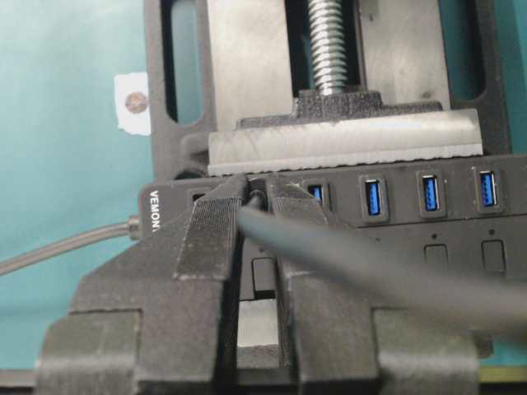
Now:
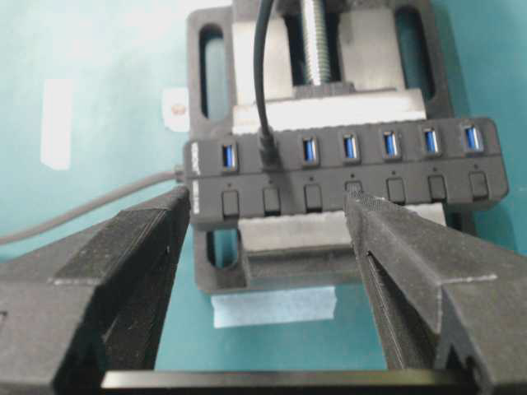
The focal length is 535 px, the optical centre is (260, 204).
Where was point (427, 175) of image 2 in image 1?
[481, 240]
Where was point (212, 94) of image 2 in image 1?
[182, 80]
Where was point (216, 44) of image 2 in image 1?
[187, 5]
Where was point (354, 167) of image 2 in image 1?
[380, 227]
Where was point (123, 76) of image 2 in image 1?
[60, 54]
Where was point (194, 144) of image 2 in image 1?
[154, 193]
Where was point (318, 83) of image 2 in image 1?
[329, 91]
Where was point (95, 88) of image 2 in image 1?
[21, 71]
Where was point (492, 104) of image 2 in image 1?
out of view
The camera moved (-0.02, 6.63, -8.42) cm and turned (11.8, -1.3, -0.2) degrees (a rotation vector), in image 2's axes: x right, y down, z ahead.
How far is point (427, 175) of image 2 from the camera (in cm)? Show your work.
In image 1: (481, 240)
Lens distortion: small
Corrected for the turn = (481, 240) rotated by (-11.8, 1.3, 0.2) degrees = (503, 356)
Parallax in y = 356 - 175 = 181 px
Pixels from centre = 356 - 204 = 152 px
Depth = (focal length · move down - pixels from centre · move ahead) / parallax = (535 · 6.63 - 152 · (-8.42)) / 181 = (3547.05 - (-1279.84)) / 181 = 4826.89 / 181 = 26.7 cm
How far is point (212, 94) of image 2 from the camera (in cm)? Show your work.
In image 1: (182, 80)
Lens distortion: small
Corrected for the turn = (182, 80) rotated by (-11.8, 1.3, 0.2) degrees = (196, 192)
Parallax in y = 192 - 94 = 98 px
Pixels from centre = 192 - 204 = -12 px
Depth = (focal length · move down - pixels from centre · move ahead) / parallax = (535 · 6.63 - (-12) · (-8.42)) / 98 = (3547.05 - 101.04) / 98 = 3446.01 / 98 = 35.2 cm
